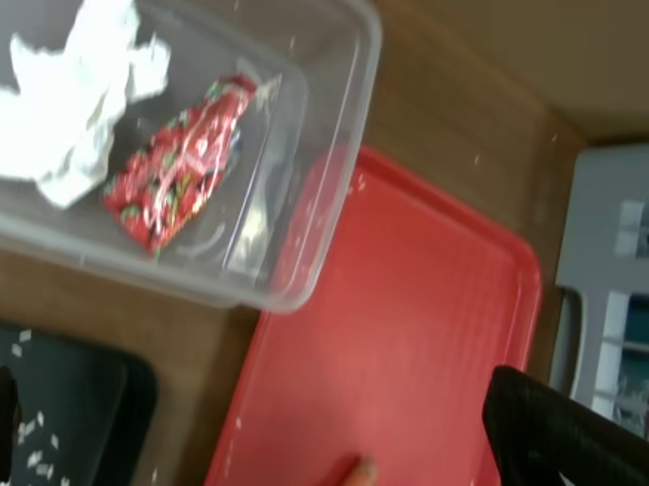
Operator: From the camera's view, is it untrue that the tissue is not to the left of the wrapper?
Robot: yes
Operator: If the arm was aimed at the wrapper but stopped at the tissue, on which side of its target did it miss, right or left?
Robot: left
